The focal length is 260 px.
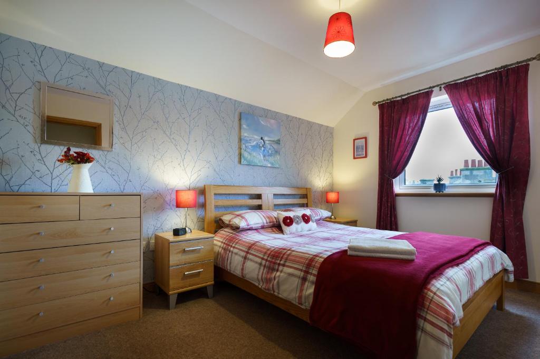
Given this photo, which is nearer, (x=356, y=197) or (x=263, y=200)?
(x=263, y=200)

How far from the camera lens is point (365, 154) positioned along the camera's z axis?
172 inches

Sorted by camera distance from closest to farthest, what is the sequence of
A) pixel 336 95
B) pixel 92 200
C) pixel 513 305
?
1. pixel 92 200
2. pixel 513 305
3. pixel 336 95

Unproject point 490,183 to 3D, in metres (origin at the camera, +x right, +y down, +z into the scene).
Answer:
(2.70, 0.05, 3.24)

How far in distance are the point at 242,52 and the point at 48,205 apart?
235cm

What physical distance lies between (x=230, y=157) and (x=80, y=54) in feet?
6.02

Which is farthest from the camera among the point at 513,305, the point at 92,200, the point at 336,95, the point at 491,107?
the point at 336,95

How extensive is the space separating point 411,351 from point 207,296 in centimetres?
196

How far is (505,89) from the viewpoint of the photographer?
297 cm

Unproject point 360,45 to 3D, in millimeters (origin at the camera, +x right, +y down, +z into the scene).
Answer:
(1068, -1579, 3102)

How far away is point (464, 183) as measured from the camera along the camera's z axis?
11.3 ft

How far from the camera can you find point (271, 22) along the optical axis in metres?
2.66

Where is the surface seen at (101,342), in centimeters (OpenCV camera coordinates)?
(-119, 115, 186)

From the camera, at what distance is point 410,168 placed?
399 cm

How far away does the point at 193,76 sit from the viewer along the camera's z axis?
3.04 meters

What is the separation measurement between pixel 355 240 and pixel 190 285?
1.56m

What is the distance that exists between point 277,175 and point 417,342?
2.93 metres

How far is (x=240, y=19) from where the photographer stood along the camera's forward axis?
2.61 m

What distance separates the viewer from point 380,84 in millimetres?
4148

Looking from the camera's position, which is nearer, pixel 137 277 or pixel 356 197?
pixel 137 277

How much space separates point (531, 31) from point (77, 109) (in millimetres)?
4674

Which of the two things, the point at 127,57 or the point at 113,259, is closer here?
the point at 113,259

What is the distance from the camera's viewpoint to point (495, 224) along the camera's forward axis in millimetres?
3008
